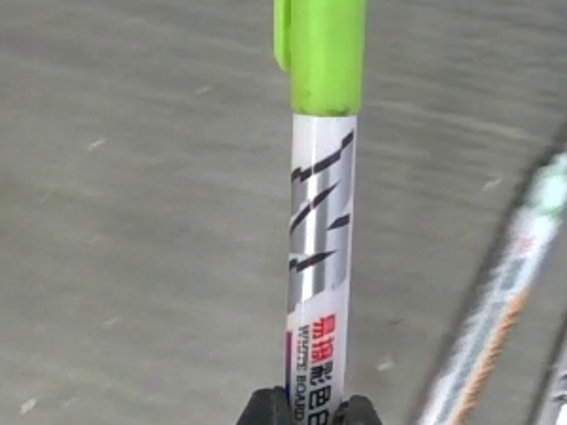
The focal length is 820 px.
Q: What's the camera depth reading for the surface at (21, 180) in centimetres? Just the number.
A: 23.3
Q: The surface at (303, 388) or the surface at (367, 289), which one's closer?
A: surface at (303, 388)
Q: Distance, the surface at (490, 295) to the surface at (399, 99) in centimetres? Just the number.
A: 5.6
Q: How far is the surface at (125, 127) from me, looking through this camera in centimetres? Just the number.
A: 22.7
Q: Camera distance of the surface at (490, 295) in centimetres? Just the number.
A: 20.4
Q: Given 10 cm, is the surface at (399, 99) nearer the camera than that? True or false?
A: false
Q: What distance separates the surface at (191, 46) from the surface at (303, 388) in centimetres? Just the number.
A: 11.7
